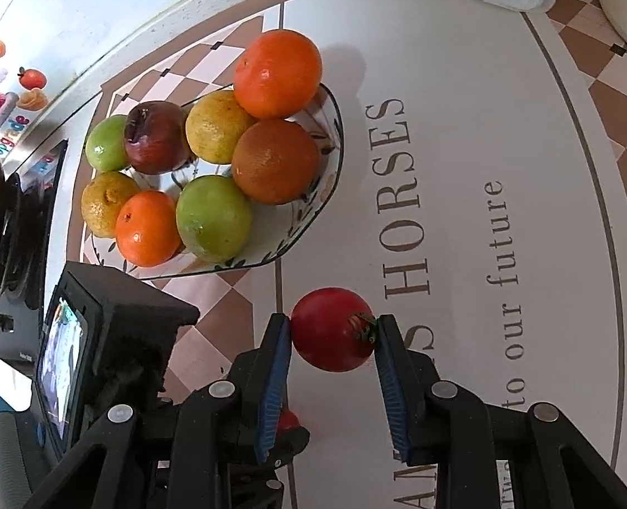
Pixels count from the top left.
Q1. The larger tomato at x=331, y=328: more than 24 cm from the lens or not? Return JSON.
A1. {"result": false}

Q2. camera-to-spot at pixel x=354, y=40 minus camera-to-spot at pixel x=497, y=157 (centimetres)? Return JSON.
A2. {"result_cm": 6.0}

Q3. If you measured straight from the spot at pixel x=497, y=157 to the larger tomato at x=331, y=328 with a ruler, what would you get (centimetres)? Return JSON.
A3. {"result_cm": 16.4}

Q4. The spot at pixel x=331, y=295 or the spot at pixel x=195, y=38, which one's closer? Return JSON.
A4. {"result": "spot at pixel x=331, y=295"}

Q5. The spot at pixel x=354, y=40 from the spot at pixel x=331, y=295, distance (centimetres)? Return JSON.
A5. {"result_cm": 24.2}

Q6. I need to know which is nearer the camera, the spot at pixel x=571, y=305 or the spot at pixel x=135, y=146. Return JSON.
A6. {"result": "spot at pixel x=571, y=305"}

